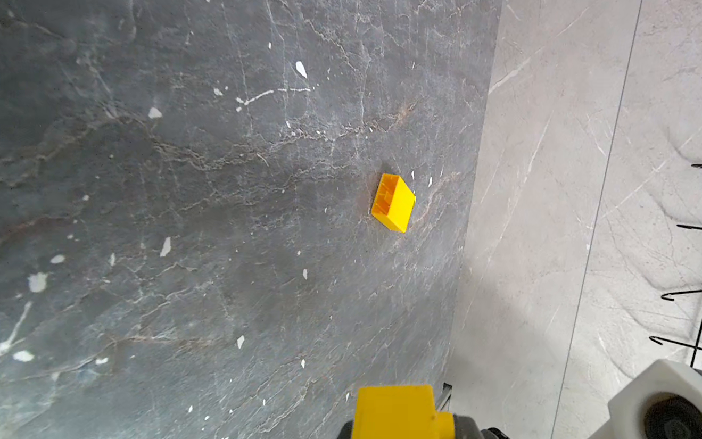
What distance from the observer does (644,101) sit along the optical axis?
44.5 cm

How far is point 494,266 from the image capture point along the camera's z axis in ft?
1.855

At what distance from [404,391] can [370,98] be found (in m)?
0.203

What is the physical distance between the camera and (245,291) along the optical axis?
183 mm

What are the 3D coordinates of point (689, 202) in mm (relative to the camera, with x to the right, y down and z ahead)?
(458, -23, 417)

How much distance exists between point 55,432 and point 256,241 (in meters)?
0.092

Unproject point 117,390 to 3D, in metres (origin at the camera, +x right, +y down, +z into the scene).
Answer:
(-0.082, 0.058, 0.140)

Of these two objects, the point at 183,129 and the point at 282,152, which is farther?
the point at 282,152

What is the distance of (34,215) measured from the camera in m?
0.116

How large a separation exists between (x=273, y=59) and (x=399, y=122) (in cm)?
13.5

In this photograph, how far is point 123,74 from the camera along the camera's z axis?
0.421 feet

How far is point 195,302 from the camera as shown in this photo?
0.527ft

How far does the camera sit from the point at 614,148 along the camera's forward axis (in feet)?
1.531

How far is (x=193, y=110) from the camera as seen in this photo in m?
0.149

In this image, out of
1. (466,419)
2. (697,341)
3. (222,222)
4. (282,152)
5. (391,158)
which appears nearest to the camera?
(466,419)

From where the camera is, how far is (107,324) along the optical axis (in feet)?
0.443

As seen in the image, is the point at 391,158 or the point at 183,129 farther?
the point at 391,158

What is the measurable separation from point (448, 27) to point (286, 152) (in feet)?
0.790

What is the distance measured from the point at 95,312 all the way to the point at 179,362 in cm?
4.1

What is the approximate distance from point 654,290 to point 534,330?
0.179 m

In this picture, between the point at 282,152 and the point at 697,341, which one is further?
the point at 697,341

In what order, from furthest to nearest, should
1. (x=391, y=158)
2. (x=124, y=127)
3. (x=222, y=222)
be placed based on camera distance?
(x=391, y=158) → (x=222, y=222) → (x=124, y=127)

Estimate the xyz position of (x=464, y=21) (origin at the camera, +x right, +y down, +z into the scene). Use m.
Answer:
(0.124, -0.197, 0.377)
